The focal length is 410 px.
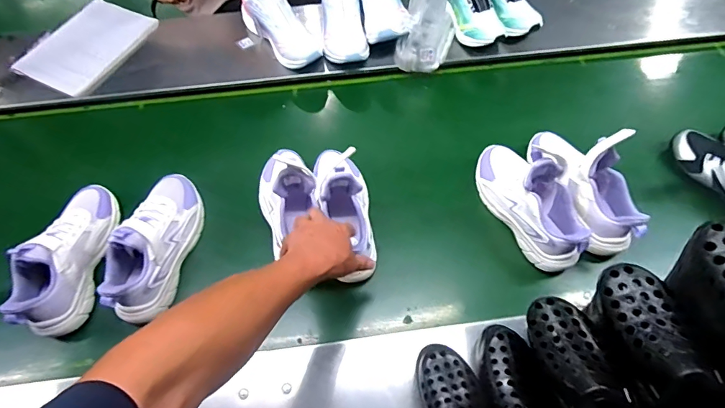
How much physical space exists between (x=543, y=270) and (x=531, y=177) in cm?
16.0

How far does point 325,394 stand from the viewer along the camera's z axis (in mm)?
590

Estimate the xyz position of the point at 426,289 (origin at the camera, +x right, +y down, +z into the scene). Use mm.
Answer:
(119, 161, 758)

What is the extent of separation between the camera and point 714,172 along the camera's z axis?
0.730 m

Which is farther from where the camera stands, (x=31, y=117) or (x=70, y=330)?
(x=31, y=117)

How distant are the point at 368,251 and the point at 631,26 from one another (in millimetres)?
855

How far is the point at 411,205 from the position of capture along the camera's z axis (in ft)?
2.572

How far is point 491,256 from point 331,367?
35.3 cm

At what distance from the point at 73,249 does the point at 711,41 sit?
138.3 cm

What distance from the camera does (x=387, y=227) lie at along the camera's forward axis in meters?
0.758

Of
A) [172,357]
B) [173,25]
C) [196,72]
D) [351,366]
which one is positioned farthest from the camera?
[196,72]

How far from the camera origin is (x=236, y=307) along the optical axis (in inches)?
13.92

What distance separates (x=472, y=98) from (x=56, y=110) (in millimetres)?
914

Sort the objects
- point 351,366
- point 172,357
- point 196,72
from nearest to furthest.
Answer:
point 172,357, point 351,366, point 196,72

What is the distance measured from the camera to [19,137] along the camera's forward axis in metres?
0.888

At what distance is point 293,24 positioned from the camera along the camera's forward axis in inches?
34.45

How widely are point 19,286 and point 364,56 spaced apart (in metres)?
0.720

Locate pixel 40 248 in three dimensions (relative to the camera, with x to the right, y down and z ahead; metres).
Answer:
(-0.481, 0.067, 0.606)

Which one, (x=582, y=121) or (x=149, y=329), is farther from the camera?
(x=582, y=121)

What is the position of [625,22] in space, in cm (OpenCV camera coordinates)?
(62.5, -43.2, 96.5)

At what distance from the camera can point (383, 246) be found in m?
0.746

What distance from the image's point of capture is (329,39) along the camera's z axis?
2.880 ft

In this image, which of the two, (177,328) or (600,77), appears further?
(600,77)
